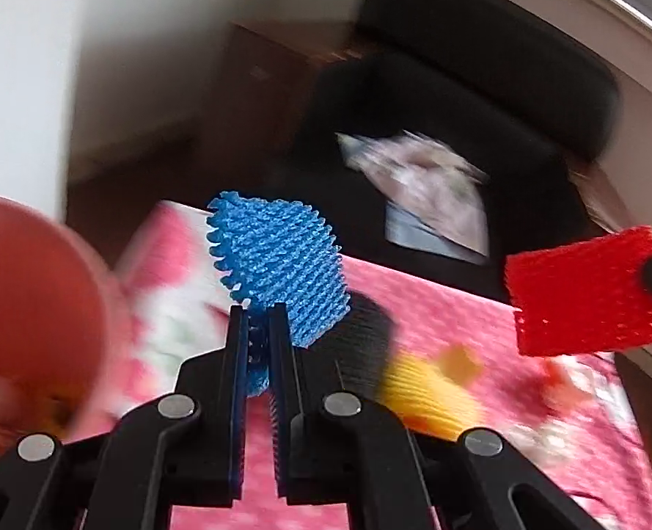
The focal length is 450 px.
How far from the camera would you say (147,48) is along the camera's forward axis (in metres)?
1.026

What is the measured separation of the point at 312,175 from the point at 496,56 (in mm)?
675

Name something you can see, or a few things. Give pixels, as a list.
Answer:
- blue net (279, 269)

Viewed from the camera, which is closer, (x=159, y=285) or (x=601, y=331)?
(x=601, y=331)

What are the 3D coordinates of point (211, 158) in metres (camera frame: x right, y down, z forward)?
(-0.232, -0.215, 0.882)

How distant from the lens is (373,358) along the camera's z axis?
0.307 metres

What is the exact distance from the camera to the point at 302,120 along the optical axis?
2.678 feet

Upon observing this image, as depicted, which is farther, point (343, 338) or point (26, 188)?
point (26, 188)

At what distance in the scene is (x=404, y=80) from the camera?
111.0 centimetres

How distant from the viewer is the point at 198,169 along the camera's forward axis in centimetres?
90.9

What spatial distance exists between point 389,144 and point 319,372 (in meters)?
0.871

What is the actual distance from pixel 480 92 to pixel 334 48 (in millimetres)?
477

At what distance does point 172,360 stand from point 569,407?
34.8cm

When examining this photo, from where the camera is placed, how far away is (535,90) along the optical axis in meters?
1.062

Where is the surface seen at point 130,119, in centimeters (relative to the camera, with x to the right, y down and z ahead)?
(-55.3, -41.0, 115.6)

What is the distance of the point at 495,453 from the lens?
7.0 cm

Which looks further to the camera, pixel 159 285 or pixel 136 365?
pixel 159 285

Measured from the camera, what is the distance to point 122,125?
1137 millimetres
